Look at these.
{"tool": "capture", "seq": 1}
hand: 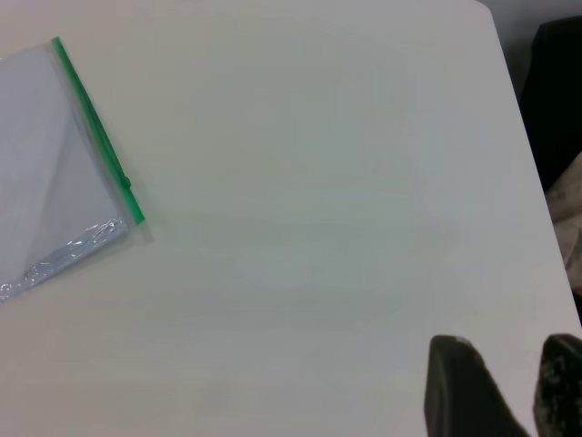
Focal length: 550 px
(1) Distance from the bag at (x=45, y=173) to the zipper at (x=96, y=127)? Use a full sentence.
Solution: The estimated distance from the bag at (x=45, y=173) to the zipper at (x=96, y=127) is 75 mm.
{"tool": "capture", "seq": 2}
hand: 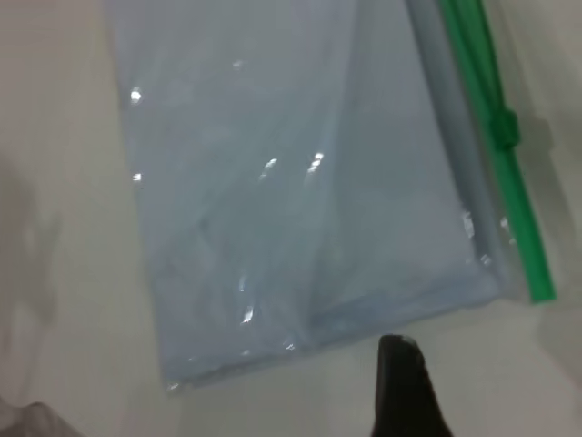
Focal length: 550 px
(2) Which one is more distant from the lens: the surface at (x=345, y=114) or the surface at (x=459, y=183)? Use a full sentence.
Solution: Looking at the surface at (x=345, y=114) and the surface at (x=459, y=183), the one further back is the surface at (x=345, y=114).
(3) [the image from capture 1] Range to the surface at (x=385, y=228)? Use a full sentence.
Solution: The picture puts the surface at (x=385, y=228) at a depth of 555 mm.
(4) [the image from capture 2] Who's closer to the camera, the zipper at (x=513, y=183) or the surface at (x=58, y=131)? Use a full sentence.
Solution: Of the zipper at (x=513, y=183) and the surface at (x=58, y=131), the camera is closer to the zipper at (x=513, y=183).
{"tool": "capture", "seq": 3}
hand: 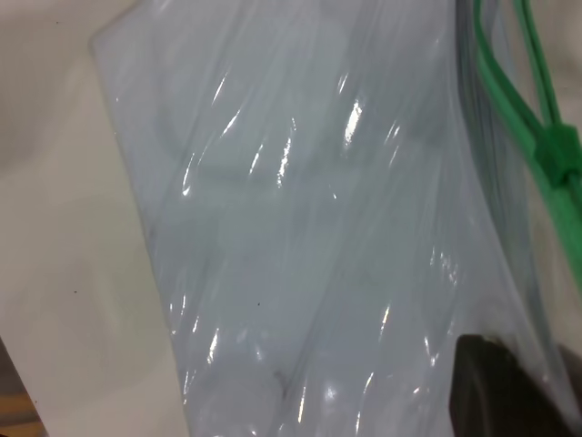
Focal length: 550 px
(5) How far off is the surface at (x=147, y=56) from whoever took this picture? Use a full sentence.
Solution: From the look of it, the surface at (x=147, y=56) is 335 mm from the camera.
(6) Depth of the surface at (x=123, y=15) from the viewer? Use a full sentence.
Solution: The range from the camera to the surface at (x=123, y=15) is 351 mm.
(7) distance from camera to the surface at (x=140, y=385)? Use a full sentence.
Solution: The surface at (x=140, y=385) appears at a camera distance of 295 mm.
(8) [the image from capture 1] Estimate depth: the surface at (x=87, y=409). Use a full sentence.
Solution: Along the camera's viewing axis, the surface at (x=87, y=409) is 456 mm out.
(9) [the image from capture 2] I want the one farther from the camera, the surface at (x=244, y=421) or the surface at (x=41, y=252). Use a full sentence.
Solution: Between the surface at (x=244, y=421) and the surface at (x=41, y=252), the more distant from the lens is the surface at (x=41, y=252).
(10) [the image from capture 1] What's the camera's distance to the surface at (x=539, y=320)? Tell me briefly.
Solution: The surface at (x=539, y=320) sits 508 mm from the camera.
